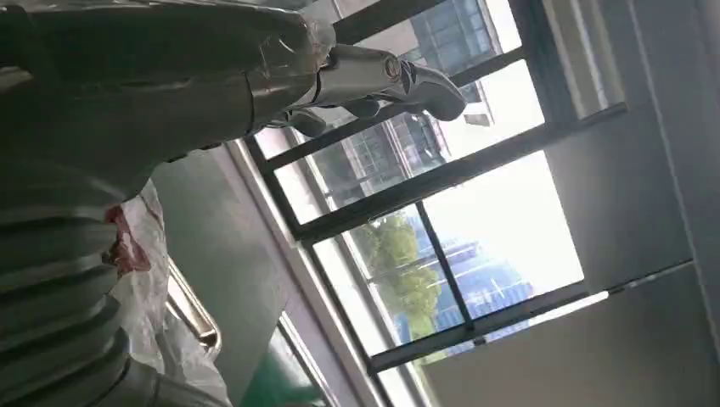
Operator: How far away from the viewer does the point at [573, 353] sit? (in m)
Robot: About 3.01 metres.
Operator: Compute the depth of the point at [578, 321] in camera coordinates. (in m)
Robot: Approximately 2.99 metres.
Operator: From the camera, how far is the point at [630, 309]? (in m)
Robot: Approximately 2.94 metres.
